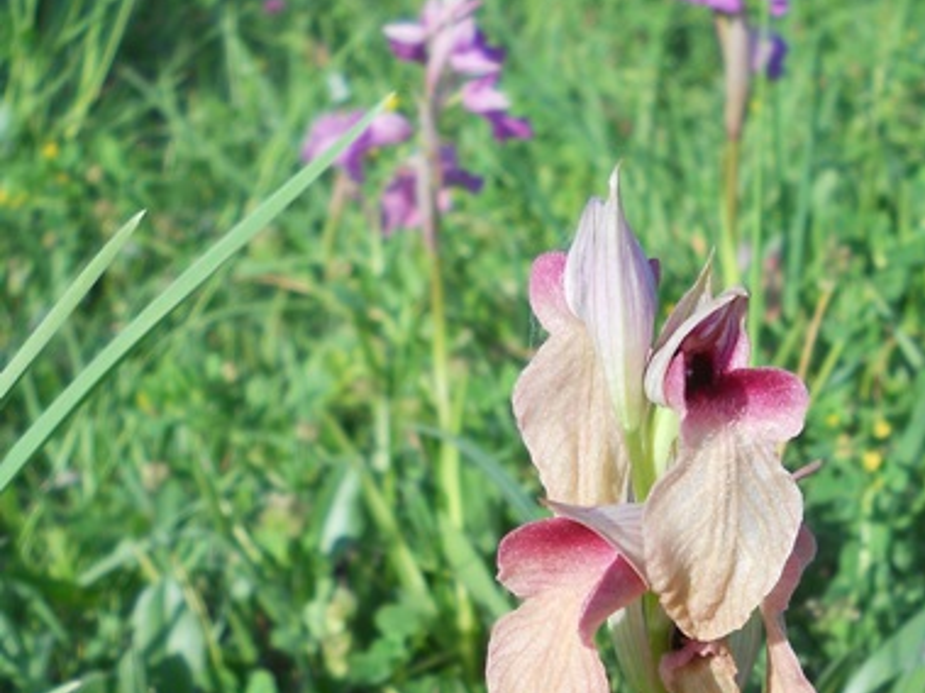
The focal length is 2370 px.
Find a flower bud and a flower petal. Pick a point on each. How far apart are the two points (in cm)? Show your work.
Flower bud: at (613, 301), depth ≈ 28.9 cm
Flower petal: at (552, 647), depth ≈ 29.0 cm
Gap in the image plane ≈ 4.3 cm
Depth gap = 29.0 − 28.9 = 0.1 cm
Distance = √(gap in the image plane² + depth gap²) = √(4.3² + 0.1²) = 4.3 cm
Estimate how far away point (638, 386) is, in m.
0.295
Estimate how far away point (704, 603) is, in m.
0.280
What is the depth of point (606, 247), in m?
0.288
